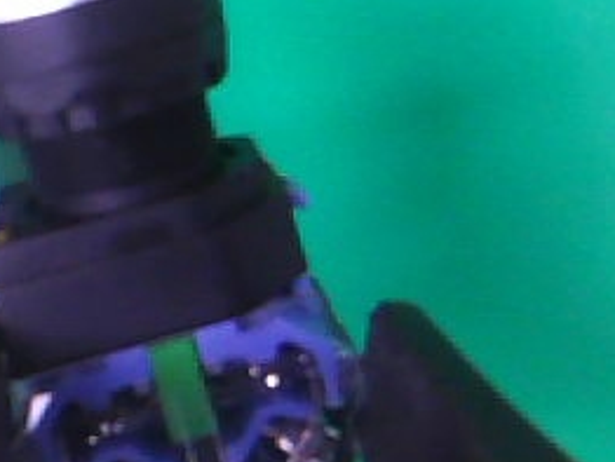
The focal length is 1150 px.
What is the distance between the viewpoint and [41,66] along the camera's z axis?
0.103 m

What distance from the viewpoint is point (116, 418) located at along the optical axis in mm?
91

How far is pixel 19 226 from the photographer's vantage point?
11.1 cm

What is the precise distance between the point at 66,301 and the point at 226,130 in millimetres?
146

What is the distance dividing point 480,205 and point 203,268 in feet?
0.517

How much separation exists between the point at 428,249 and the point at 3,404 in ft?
0.517

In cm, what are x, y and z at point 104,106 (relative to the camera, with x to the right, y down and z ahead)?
(-1.9, -1.1, 10.4)

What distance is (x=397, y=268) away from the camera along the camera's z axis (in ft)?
0.841

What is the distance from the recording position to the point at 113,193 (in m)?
0.109

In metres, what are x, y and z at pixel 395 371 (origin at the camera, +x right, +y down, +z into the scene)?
(0.008, 0.012, 0.106)

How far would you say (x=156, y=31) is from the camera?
10.5cm

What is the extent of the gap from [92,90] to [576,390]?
18.2cm

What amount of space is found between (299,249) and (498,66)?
15.2cm

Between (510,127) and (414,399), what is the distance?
0.541 ft

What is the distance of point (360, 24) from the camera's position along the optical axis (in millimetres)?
252

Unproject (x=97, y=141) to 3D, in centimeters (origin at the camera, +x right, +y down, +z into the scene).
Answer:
(-2.0, -0.8, 10.7)

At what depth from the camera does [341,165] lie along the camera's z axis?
0.253m

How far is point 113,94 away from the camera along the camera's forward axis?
4.10 inches
